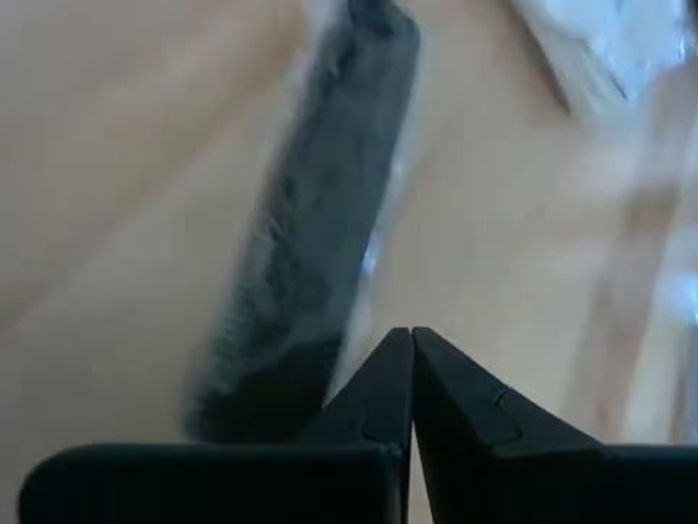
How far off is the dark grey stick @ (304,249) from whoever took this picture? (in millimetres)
111 mm
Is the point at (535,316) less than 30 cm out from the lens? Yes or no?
Yes
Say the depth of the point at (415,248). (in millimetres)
130 mm
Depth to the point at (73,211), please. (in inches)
3.4 in
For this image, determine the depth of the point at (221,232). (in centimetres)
10.1 cm
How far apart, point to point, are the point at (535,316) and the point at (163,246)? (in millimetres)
117 mm
